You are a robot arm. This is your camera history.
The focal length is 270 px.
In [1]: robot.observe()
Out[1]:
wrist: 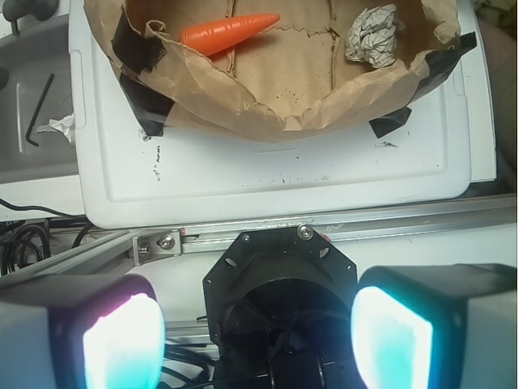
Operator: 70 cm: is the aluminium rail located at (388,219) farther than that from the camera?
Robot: no
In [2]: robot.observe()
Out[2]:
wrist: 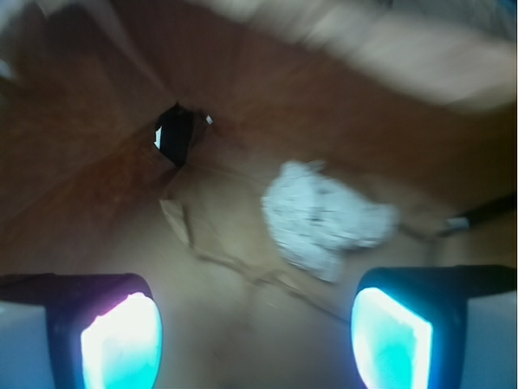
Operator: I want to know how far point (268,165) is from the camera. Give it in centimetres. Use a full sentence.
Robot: In this image, the depth of point (268,165) is roughly 15.2 cm.
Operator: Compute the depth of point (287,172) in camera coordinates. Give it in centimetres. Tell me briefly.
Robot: The camera's distance to point (287,172) comes out to 12.8 cm.
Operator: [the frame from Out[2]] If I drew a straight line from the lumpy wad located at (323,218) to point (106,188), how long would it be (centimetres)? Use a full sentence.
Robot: The distance of the lumpy wad located at (323,218) from point (106,188) is about 10.9 cm.
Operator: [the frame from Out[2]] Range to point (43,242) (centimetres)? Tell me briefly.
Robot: The camera is separated from point (43,242) by 11.4 cm.
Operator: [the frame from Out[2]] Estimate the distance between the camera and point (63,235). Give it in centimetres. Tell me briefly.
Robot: The camera sees point (63,235) at a depth of 12.1 cm.
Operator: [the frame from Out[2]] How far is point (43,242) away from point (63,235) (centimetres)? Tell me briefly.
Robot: distance from point (43,242) to point (63,235) is roughly 0.9 cm
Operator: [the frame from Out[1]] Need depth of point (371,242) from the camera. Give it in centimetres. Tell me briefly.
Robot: The camera sees point (371,242) at a depth of 28.6 cm.
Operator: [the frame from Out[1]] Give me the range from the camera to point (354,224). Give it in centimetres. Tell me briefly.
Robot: Point (354,224) appears at a camera distance of 28.7 cm.
